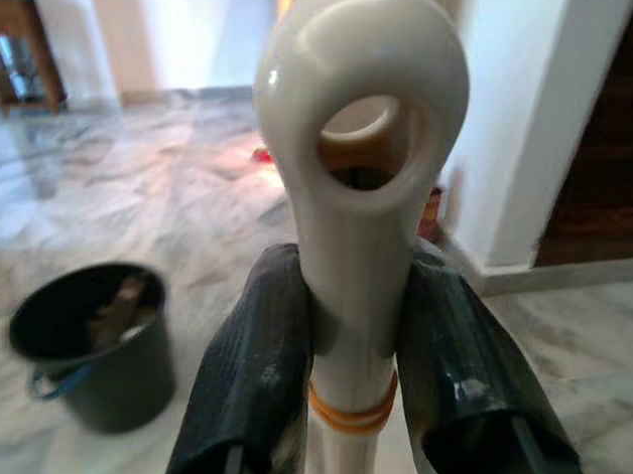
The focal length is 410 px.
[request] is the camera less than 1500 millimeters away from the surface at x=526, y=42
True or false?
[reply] true
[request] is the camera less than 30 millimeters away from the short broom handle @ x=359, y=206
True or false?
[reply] false
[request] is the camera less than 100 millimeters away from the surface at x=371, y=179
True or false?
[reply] true
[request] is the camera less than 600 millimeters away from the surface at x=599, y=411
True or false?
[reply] false
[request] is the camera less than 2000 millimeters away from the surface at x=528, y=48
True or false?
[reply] true
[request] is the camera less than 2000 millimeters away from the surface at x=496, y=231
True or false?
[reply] true
